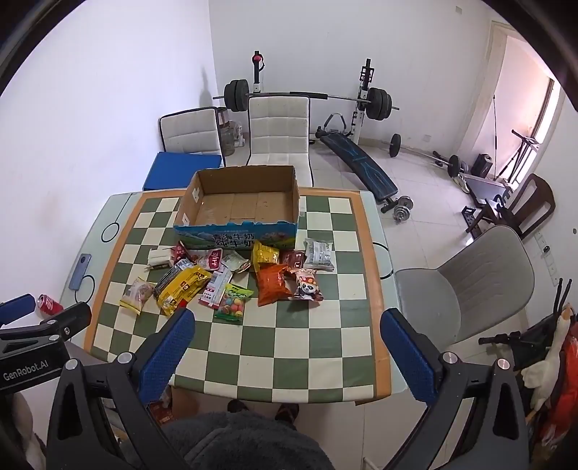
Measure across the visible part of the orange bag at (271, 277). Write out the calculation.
Real size ~ 9.1 cm
Opposite edges: (270, 265), (275, 301)
Size in the image = sqrt((275 - 270)**2 + (301 - 265)**2) = 36 px
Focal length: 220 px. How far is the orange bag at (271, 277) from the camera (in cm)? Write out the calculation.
Distance = focal length * real size / size in the image = 220 * 9.1 / 36 = 55.6 cm
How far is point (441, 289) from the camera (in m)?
0.844
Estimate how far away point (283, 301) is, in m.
0.537
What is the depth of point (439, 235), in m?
1.566
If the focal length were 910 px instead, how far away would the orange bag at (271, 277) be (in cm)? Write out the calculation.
Distance = focal length * real size / size in the image = 910 * 9.1 / 36 = 230.0 cm
